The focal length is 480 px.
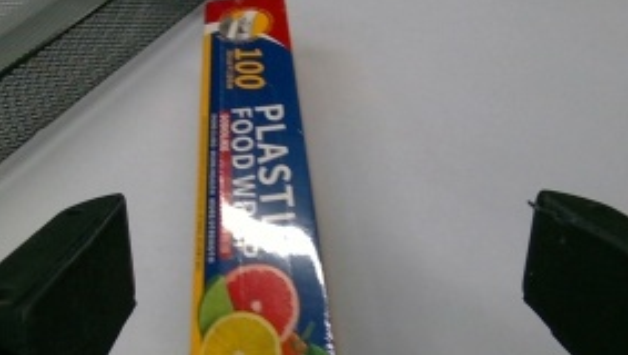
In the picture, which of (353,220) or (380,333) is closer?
(380,333)

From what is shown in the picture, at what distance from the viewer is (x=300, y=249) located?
0.190 metres

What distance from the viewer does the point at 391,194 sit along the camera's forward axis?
0.271m

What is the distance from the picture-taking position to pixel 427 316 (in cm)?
22.8

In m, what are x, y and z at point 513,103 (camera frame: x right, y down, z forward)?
(0.123, -0.046, 0.305)

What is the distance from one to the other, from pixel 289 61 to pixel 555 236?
20.0 cm

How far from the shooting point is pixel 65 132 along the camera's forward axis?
0.323 meters

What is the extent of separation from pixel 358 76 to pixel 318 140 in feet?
0.208

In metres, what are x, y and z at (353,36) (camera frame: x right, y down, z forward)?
(0.029, -0.104, 0.360)

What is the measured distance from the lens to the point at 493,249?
0.246 metres

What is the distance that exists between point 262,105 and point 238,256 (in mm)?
87

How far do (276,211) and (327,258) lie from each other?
0.059m

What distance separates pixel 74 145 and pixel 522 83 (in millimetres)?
296

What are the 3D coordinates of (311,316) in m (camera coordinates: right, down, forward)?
(-0.001, 0.050, 0.173)

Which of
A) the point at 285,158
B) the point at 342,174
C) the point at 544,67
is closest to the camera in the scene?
the point at 285,158

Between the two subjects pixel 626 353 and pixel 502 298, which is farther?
pixel 502 298

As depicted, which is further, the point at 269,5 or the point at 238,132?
the point at 269,5

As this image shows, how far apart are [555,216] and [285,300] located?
111 mm

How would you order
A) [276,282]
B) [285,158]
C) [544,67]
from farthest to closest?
[544,67], [285,158], [276,282]

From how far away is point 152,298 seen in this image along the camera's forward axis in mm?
243

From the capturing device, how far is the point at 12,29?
0.418 meters

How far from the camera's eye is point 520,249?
0.245 m

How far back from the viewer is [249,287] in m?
0.181
